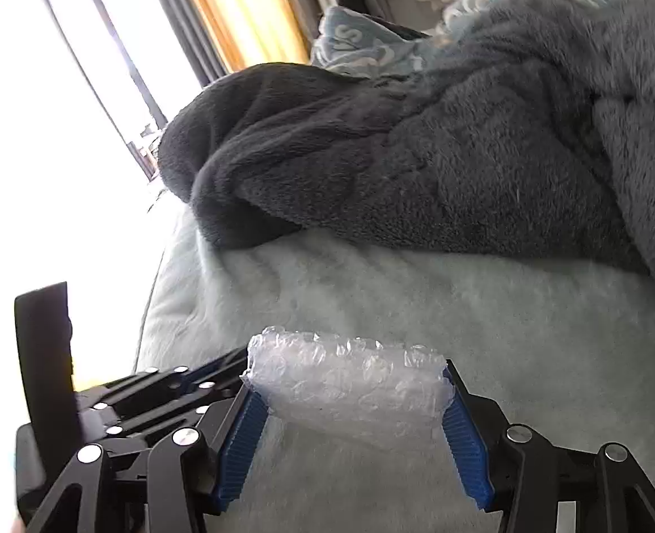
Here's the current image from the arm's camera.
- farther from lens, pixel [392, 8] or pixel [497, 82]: Pixel [392, 8].
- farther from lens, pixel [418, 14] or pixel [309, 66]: Pixel [418, 14].
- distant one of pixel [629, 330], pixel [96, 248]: Pixel [96, 248].
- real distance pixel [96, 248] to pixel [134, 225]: 0.5 m.
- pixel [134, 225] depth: 1.9 m.
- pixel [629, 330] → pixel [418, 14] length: 2.1 m.
